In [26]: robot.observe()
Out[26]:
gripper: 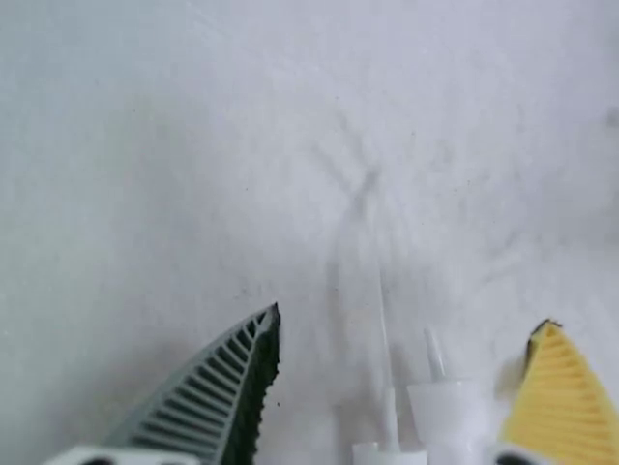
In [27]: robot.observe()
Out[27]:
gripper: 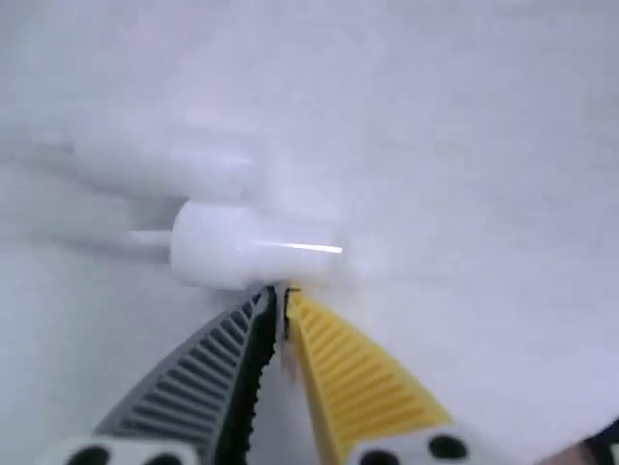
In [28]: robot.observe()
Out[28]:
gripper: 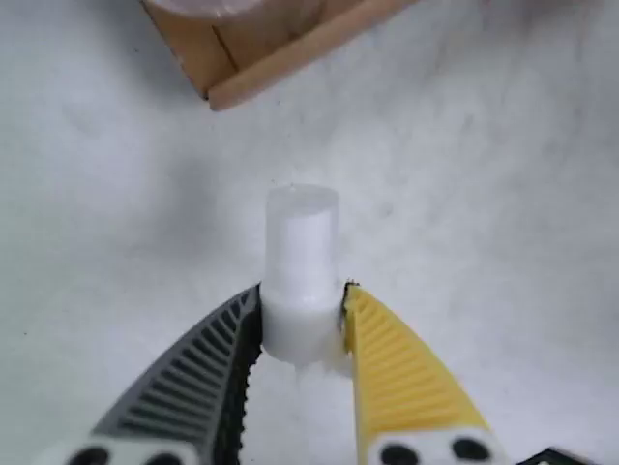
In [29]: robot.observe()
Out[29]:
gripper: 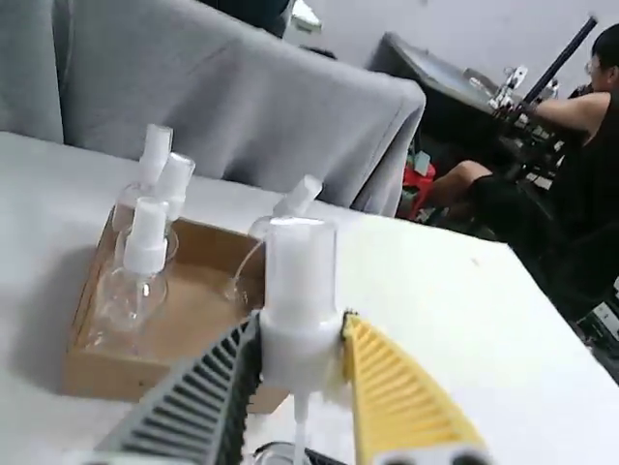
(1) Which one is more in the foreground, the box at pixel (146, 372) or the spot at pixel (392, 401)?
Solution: The spot at pixel (392, 401) is closest.
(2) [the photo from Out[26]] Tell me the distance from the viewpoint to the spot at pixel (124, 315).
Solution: I'd say 17.9 centimeters.
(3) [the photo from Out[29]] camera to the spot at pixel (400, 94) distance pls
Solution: About 57.5 centimeters from the camera.
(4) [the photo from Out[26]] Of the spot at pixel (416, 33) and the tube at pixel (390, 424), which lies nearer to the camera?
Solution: Should be the tube at pixel (390, 424).
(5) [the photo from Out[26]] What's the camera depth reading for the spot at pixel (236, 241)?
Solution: 18.8 centimeters, roughly.
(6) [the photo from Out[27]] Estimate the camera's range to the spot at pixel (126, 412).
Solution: 8.6 centimeters.
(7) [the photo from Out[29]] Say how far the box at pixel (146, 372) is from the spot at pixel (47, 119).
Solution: Roughly 35.2 centimeters in a straight line.
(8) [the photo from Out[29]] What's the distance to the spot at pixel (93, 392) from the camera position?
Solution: About 30.5 centimeters from the camera.
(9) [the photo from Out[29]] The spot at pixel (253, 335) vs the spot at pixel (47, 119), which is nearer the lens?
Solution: The spot at pixel (253, 335) is nearer.
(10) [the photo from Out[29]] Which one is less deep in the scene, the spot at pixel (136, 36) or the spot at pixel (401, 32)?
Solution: Looks like the spot at pixel (136, 36).
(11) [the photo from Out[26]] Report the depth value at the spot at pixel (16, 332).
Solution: About 18.0 centimeters.
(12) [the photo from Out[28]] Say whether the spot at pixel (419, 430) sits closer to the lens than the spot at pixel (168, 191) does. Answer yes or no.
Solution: yes
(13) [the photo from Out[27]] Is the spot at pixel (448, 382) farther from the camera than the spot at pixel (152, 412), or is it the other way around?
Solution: The spot at pixel (448, 382) is deeper.
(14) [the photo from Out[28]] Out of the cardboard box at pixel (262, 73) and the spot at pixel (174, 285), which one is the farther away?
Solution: Farther: the spot at pixel (174, 285)
